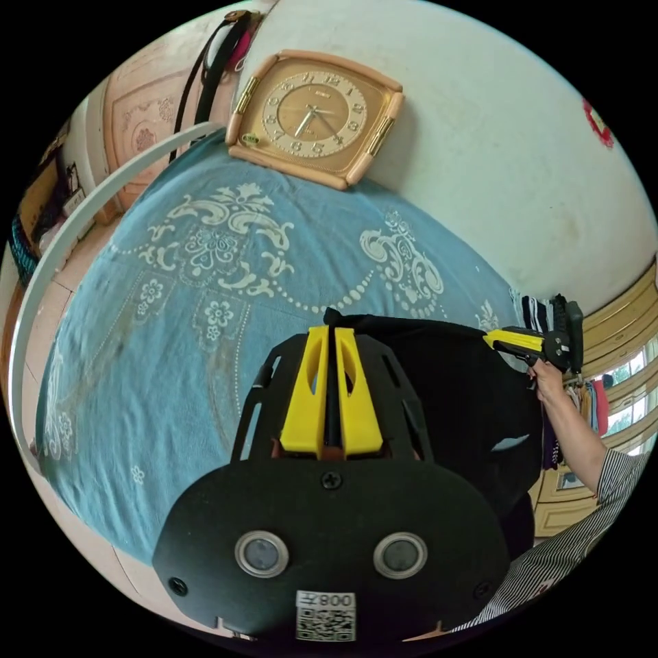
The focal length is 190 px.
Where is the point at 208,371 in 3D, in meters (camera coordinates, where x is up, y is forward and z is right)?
(-0.055, 0.247, -0.182)

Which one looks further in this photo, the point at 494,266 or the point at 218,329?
the point at 494,266

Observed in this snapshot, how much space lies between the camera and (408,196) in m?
0.66

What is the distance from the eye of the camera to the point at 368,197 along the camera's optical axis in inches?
21.97

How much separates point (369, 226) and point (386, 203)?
208 millimetres

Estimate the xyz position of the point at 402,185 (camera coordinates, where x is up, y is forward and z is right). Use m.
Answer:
(0.614, 0.624, 0.296)

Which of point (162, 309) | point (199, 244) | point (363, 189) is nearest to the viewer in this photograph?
point (162, 309)

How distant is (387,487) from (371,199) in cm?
73.9

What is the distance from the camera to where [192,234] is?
0.993 feet

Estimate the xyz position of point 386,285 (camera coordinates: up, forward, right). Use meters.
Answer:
(0.115, 0.438, 0.130)

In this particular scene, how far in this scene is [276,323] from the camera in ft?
1.03

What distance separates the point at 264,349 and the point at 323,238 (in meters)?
0.29

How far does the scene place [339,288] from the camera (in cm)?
38.5

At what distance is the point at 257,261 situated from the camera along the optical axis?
0.34 m

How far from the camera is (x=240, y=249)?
333 millimetres

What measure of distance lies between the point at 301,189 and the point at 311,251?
0.821ft

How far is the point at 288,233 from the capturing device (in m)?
0.39

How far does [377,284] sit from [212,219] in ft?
1.32

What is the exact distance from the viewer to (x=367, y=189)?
0.58 meters

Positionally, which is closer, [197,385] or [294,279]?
[197,385]

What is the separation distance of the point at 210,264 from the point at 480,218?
1054 mm

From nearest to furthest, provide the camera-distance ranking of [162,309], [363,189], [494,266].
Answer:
[162,309] → [363,189] → [494,266]
